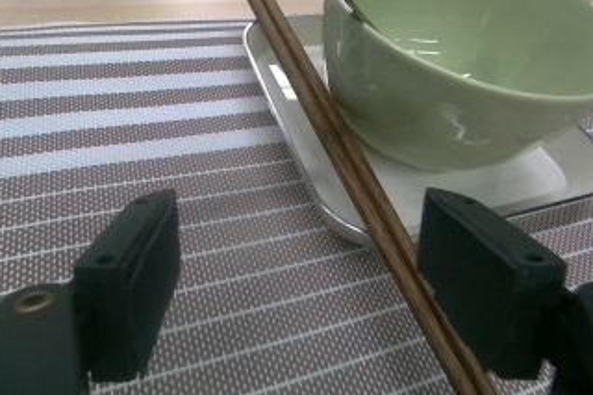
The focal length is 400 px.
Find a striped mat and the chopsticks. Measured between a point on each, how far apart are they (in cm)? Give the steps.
Striped mat: at (56, 180), depth ~ 16.2 cm
Chopsticks: at (351, 175), depth ~ 15.5 cm
Gap in the image plane ~ 11.7 cm
Depth gap = 16.2 - 15.5 = 0.7 cm
Straight-line distance = sqrt(gap in the image plane**2 + depth gap**2) = sqrt(11.7**2 + 0.7**2) = 11.7 cm
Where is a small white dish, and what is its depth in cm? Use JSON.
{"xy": [351, 216], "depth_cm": 16.4}
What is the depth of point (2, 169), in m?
0.162
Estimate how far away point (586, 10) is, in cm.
17.1
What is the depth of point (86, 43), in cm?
22.0
